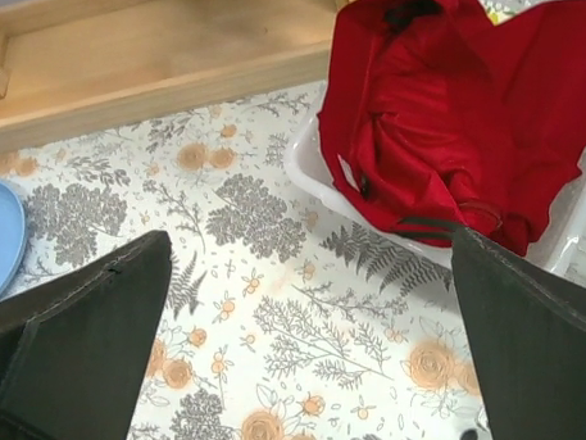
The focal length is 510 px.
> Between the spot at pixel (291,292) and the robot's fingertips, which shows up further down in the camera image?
the spot at pixel (291,292)
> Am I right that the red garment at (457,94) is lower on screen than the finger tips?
no
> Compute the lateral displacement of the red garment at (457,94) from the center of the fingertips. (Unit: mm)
right: 131 millimetres
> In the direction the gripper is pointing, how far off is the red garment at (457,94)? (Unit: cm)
roughly 27.8 centimetres
